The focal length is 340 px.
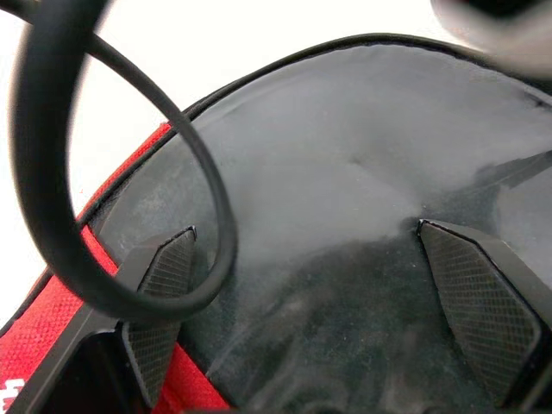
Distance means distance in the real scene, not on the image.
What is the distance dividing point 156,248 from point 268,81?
0.091 metres

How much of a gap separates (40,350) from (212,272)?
46 millimetres

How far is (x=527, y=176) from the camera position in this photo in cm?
10.7

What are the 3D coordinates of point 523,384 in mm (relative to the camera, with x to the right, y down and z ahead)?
(45, 32, 61)

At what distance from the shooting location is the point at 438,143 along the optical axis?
11.3 centimetres

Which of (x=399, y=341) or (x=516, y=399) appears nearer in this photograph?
(x=516, y=399)

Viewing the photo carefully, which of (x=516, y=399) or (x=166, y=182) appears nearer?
(x=516, y=399)

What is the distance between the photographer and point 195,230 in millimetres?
101

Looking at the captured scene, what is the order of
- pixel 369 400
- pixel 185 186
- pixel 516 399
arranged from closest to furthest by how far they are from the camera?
pixel 516 399 → pixel 369 400 → pixel 185 186

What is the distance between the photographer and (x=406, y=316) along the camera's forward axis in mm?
91

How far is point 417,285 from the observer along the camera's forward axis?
95 millimetres

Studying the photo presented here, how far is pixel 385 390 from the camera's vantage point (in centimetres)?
8.4

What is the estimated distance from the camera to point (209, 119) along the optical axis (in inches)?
5.31

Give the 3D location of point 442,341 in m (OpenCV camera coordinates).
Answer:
(0.044, 0.035, 0.087)

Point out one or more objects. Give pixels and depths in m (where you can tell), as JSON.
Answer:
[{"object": "case", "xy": [344, 172], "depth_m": 0.114}, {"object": "cable", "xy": [103, 172]}]

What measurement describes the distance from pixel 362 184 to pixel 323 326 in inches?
1.84

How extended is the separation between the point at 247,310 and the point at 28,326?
0.186 feet

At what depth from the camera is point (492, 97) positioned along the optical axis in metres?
0.119
